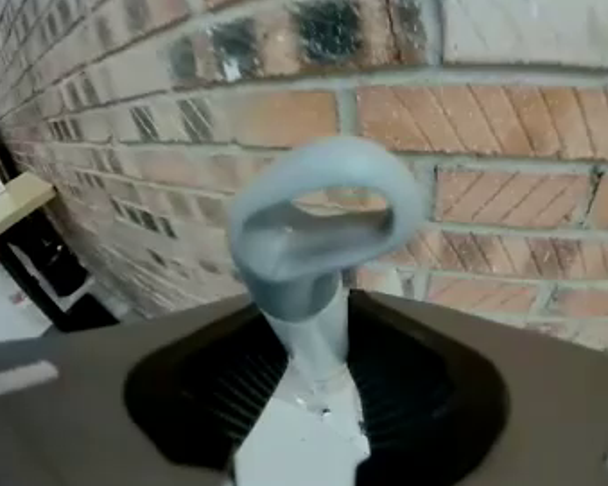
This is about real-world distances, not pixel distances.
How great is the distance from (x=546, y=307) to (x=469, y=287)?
9.0cm

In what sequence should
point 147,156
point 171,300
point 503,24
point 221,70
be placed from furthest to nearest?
point 171,300 → point 147,156 → point 221,70 → point 503,24

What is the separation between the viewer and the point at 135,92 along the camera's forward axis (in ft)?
0.86

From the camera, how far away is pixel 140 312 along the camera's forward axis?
4.251 ft

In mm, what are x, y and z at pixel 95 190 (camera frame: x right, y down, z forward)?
(-477, -90, 540)

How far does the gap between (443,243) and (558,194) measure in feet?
0.33

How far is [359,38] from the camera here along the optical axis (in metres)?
0.13

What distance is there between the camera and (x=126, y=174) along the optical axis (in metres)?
0.41

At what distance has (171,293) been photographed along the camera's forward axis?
27.91 inches

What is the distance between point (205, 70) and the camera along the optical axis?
0.661ft

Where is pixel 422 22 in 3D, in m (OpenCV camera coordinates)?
(0.069, -0.124, 0.112)

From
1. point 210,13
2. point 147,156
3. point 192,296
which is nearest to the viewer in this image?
point 210,13

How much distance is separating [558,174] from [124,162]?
53.2 centimetres

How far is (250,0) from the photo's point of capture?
141 millimetres

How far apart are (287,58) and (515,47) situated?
152mm

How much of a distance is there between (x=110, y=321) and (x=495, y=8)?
73.04 inches

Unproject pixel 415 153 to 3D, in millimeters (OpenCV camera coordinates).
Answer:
(80, -62, 177)

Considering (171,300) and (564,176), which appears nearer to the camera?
(564,176)

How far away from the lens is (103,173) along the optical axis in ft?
1.50

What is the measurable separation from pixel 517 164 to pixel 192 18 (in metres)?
0.28

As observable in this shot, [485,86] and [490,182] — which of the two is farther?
[490,182]

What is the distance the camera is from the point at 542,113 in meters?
0.12
